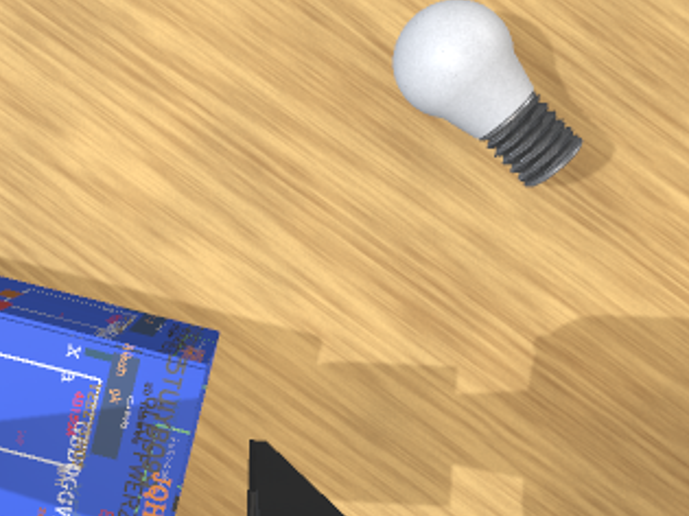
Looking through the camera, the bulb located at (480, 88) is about 0.163 meters away.
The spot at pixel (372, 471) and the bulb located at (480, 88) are 0.103 meters apart.
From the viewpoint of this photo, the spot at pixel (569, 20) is 0.187 meters away.
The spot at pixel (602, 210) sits 0.193 meters from the camera.
